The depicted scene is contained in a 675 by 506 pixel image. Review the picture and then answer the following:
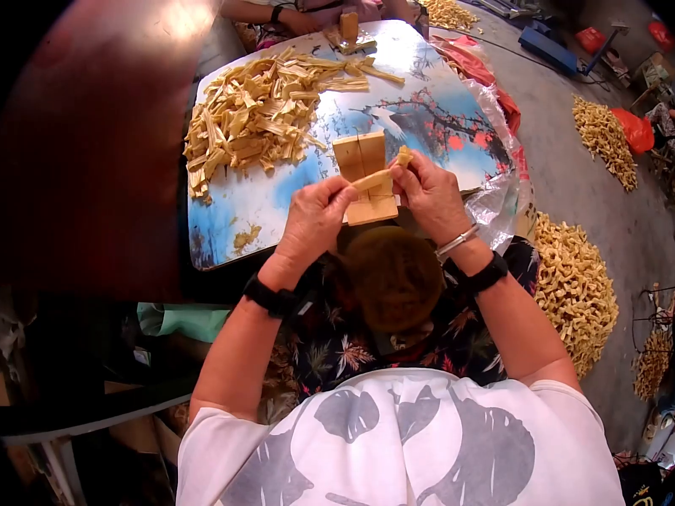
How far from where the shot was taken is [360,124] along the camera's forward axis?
0.420m

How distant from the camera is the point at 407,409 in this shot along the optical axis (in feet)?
0.804

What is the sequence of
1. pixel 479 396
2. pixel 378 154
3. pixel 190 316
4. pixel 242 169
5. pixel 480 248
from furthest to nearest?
pixel 190 316 → pixel 242 169 → pixel 378 154 → pixel 480 248 → pixel 479 396

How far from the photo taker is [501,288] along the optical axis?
0.816 feet

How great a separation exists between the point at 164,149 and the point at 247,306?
16.85 inches

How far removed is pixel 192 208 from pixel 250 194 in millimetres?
130

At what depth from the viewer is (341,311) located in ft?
1.611

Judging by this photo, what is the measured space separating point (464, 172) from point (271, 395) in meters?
0.785

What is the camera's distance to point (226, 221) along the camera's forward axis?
0.415 meters

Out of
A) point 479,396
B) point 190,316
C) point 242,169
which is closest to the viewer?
point 479,396

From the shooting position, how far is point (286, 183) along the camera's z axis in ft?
1.360

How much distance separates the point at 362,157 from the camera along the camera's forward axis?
0.348 m

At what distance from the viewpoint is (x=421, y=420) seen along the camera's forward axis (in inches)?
8.18

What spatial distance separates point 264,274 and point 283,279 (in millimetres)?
23

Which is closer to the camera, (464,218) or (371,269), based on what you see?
(464,218)

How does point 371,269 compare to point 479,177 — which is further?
point 371,269

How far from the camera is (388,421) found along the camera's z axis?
0.718ft

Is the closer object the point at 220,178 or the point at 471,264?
the point at 471,264

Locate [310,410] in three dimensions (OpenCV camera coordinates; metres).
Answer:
(-0.035, 0.181, 0.261)

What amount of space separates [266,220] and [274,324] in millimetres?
179

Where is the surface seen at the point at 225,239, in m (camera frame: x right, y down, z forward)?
(-0.189, -0.025, 0.410)

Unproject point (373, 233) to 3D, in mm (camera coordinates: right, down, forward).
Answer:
(97, -53, 696)

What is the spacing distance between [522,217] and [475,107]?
1.168 feet
